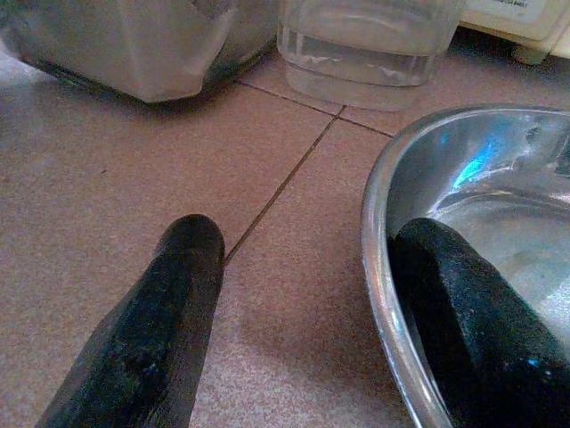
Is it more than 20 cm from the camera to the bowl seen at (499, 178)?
no

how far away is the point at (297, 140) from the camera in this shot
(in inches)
6.3 in

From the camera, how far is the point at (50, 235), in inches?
4.6 in

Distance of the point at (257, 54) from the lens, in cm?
18.2 cm

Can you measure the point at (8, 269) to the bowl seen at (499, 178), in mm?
173 mm

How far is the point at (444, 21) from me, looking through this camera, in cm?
16.9 cm

